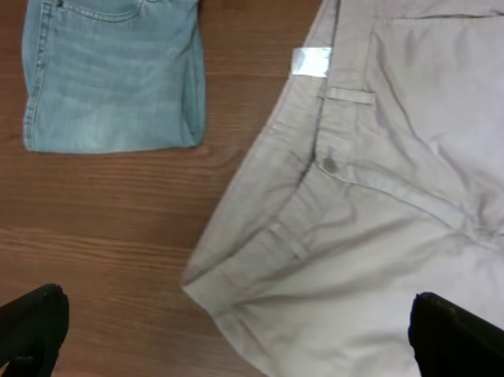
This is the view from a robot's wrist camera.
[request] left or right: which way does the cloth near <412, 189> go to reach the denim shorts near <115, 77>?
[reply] Left
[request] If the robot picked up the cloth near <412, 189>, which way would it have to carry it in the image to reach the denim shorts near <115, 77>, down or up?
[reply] Up
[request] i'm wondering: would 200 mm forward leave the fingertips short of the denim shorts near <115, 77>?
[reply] Yes
